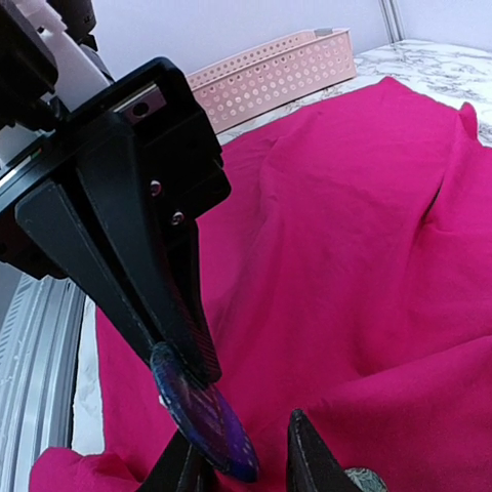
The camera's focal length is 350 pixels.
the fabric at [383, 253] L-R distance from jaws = right: 9.2 centimetres
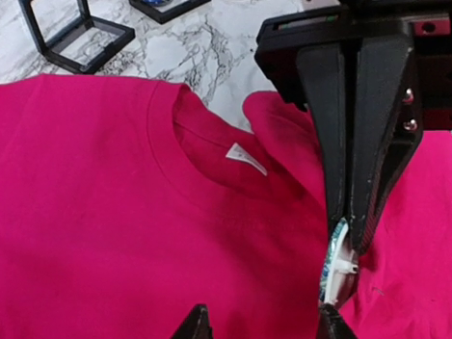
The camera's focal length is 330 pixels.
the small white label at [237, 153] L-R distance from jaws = left: 1.7 centimetres
